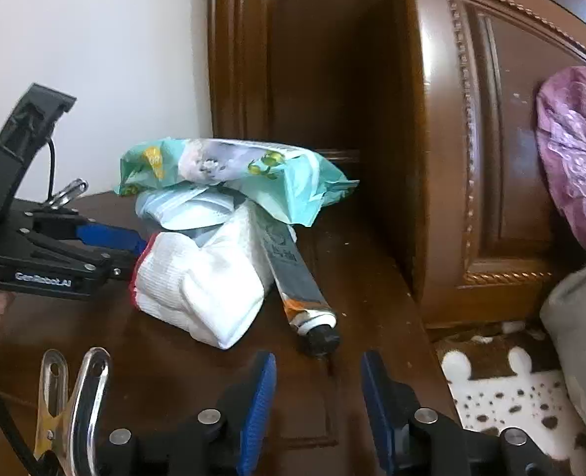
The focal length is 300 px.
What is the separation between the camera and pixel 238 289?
151 millimetres

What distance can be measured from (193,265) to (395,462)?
0.13 metres

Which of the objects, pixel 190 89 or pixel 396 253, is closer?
pixel 396 253

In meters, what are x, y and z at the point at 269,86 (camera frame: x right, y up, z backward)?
(-0.029, 0.169, -0.308)

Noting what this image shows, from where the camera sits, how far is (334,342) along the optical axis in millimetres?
150

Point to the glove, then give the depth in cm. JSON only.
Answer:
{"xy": [201, 284], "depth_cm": 15.0}

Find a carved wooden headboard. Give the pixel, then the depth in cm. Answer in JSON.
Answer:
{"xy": [468, 146], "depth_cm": 18.8}

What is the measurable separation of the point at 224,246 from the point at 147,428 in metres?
0.10

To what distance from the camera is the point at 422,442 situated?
6.0 cm

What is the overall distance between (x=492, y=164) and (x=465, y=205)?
43mm

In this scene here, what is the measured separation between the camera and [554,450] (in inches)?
4.70

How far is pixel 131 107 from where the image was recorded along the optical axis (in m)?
0.34

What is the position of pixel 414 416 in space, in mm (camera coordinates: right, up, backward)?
(32, -47, -67)

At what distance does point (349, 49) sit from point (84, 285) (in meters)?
0.33

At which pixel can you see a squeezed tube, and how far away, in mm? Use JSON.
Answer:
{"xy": [295, 275], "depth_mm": 172}

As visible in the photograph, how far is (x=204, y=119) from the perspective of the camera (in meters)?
0.35

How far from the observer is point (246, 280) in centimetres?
15.5

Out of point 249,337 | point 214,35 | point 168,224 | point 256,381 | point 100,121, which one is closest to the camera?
point 256,381

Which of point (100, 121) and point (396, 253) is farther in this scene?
point (100, 121)

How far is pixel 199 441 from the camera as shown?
61 millimetres
